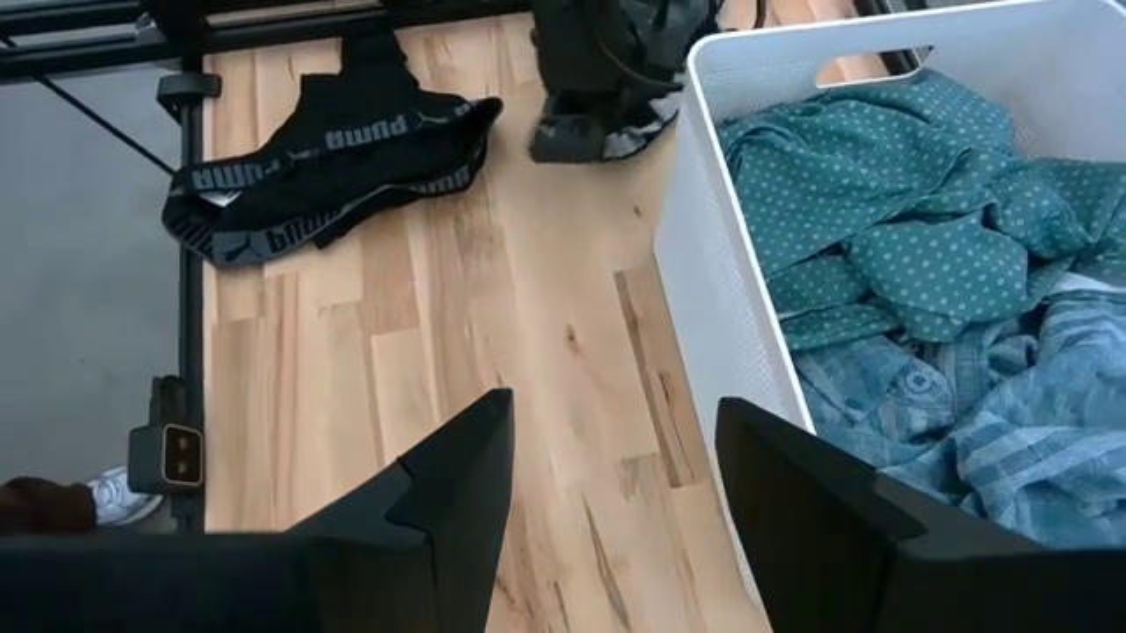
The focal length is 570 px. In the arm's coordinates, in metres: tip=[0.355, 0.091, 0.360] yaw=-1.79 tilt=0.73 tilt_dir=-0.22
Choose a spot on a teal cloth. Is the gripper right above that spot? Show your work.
Teal cloth: at (921, 229)
Where the gripper would land: (579, 513)
Error right in the picture ≈ 0.192 m
Error up in the picture ≈ 0.145 m
Picture right, in the arm's axes = (cos(yaw), sin(yaw)) = (cos(-1.79), sin(-1.79)) = (-0.217, -0.976)
Picture up, in the arm's axes = (-sin(yaw), cos(yaw)) = (0.976, -0.217)
Move = error right · picture right + error up · picture up = 0.192 · (-0.217, -0.976) + 0.145 · (0.976, -0.217) = (0.100, -0.219) m
Target = tip + move = (0.355, 0.091) + (0.100, -0.219) = (0.455, -0.128) m
Length of the move = √(0.100² + (-0.219)²) = 0.241 m
Lined up (within 0.02 m)? 0.241 ≥ 0.02, so no
